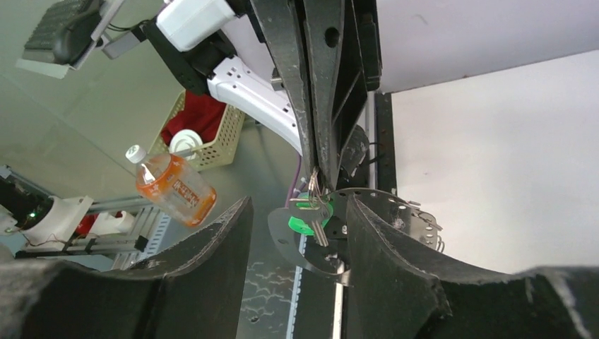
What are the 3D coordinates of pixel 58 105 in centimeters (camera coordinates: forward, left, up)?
(127.7, 103.4, 27.2)

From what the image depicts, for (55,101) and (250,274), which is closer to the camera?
(250,274)

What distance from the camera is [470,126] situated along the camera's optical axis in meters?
0.54

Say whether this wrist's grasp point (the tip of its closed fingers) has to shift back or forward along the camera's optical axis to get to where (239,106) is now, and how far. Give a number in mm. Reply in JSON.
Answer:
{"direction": "forward", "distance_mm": 322}

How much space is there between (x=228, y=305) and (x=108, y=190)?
1929 mm

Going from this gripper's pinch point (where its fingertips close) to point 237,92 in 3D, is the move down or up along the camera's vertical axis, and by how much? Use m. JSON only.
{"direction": "up", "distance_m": 0.130}

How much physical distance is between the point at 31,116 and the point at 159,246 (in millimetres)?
1163

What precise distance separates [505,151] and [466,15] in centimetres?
28.7

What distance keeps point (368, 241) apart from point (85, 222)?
3.170ft

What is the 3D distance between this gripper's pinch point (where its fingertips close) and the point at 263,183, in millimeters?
509

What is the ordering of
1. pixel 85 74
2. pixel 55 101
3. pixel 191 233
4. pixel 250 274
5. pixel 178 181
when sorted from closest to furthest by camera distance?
pixel 250 274
pixel 178 181
pixel 191 233
pixel 85 74
pixel 55 101

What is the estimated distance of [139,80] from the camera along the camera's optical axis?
116.6 centimetres

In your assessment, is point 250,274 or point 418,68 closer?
point 250,274

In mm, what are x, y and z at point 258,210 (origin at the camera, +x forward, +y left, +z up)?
(608, 86, -81)

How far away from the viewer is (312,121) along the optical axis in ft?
0.54

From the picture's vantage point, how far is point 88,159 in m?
1.54

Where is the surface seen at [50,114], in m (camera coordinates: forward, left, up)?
(1.310, 1.094, 0.239)

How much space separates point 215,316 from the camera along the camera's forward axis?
3.31 inches

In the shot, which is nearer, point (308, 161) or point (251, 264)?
point (308, 161)

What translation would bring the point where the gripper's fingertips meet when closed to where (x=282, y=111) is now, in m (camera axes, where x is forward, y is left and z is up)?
(0.299, 0.026, 0.102)

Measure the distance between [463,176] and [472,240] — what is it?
4.36 inches

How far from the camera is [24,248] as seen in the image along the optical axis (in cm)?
77.7

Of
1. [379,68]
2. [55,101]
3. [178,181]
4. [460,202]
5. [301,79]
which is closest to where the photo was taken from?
[301,79]

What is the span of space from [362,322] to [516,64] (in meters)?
0.75

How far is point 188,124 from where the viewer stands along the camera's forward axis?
0.79 metres

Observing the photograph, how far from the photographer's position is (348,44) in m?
0.17

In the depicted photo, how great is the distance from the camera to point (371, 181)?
54.9cm
